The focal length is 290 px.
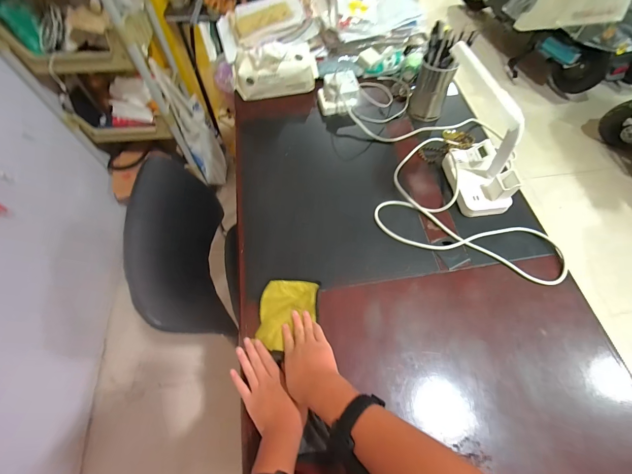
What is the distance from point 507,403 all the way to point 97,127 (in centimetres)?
163.7

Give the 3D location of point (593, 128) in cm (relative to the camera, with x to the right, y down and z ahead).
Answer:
(183.0, -71.9, 190.7)

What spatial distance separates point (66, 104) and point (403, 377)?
1477 millimetres

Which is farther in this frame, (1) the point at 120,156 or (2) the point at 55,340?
(1) the point at 120,156

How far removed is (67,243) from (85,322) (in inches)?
12.88

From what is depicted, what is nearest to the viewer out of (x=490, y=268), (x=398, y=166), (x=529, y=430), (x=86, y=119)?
(x=529, y=430)

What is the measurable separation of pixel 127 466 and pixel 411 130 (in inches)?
59.54

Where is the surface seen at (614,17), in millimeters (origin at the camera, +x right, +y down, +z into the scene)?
(1605, -1180, 1554)

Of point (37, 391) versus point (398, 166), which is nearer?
point (398, 166)

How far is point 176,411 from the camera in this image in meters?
1.165

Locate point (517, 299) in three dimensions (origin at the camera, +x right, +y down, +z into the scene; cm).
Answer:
(39.7, 12.3, 57.0)

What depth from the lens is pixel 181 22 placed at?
1198 millimetres

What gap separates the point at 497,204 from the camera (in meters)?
0.652

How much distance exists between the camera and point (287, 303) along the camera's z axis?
0.582 m

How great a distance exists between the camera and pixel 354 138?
0.799 metres

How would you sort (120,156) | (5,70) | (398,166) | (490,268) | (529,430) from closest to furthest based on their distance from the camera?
(529,430), (490,268), (398,166), (5,70), (120,156)

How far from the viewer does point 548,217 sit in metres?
1.559

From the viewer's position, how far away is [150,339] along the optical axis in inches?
48.90

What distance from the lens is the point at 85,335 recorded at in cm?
116.0

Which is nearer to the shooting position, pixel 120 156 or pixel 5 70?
pixel 5 70

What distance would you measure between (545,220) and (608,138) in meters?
0.721

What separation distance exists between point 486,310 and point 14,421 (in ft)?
4.635

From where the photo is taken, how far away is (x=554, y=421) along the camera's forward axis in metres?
0.486
